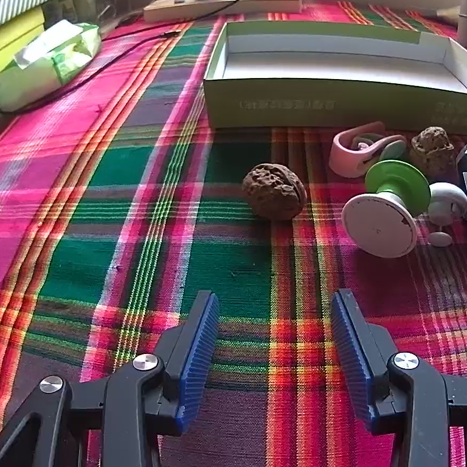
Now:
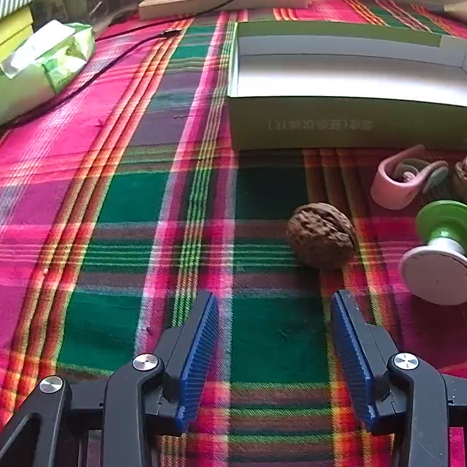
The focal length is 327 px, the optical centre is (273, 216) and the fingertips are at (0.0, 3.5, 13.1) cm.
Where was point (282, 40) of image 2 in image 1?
[269, 38]
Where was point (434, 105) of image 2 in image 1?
[396, 86]
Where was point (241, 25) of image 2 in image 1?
[231, 24]
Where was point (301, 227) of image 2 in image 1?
[252, 180]
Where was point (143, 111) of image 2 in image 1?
[138, 99]
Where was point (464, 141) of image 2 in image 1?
[427, 122]
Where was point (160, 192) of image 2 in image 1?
[143, 161]
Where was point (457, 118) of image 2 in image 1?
[420, 99]
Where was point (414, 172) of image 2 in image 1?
[368, 143]
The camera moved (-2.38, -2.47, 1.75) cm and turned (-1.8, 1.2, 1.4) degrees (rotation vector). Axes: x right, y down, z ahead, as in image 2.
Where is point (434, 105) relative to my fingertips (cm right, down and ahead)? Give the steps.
In image 1: (396, 86)
Lens distortion: too large to triangulate
Depth ≈ 16.4 cm
Right of the camera ≈ 9.3 cm
Down from the camera ≈ -6.3 cm
From the fingertips = (right, down, depth) - fingertips = (9.3, -6.3, 16.4) - (0.0, 3.5, 13.1) = (9.3, -9.8, 3.3) cm
Between the fingers? no
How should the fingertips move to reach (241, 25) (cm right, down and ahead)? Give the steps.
In image 1: (231, 24)
Lens distortion: too large to triangulate
Depth ≈ 25.3 cm
Right of the camera ≈ -2.8 cm
Down from the camera ≈ -16.8 cm
From the fingertips = (right, down, depth) - fingertips = (-2.8, -16.8, 25.3) - (0.0, 3.5, 13.1) = (-2.8, -20.3, 12.2) cm
Between the fingers? no
